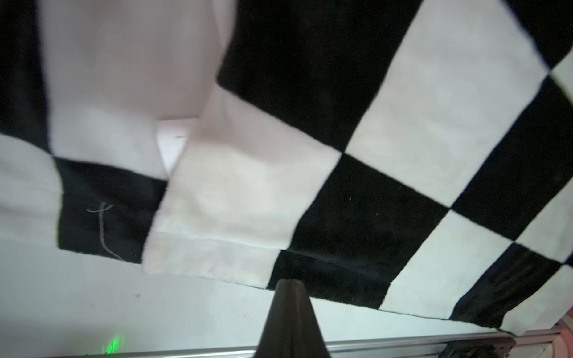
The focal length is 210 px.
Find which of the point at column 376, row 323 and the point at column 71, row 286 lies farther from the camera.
point at column 376, row 323
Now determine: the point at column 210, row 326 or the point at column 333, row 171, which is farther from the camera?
point at column 210, row 326
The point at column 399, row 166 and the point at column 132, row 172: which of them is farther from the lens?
point at column 399, row 166
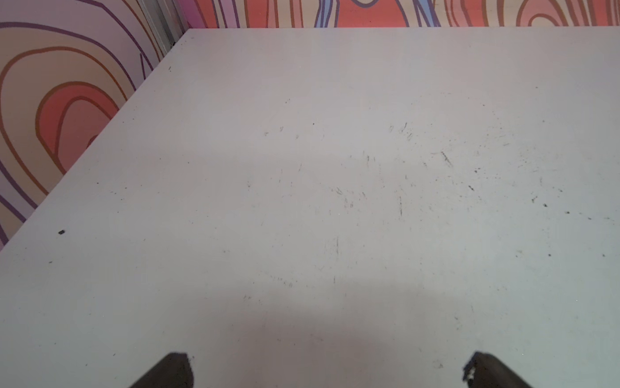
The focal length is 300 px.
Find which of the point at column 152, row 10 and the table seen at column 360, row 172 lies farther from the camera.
point at column 152, row 10
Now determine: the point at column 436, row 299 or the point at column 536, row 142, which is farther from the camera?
point at column 536, row 142
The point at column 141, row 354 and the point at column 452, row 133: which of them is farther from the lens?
point at column 452, row 133
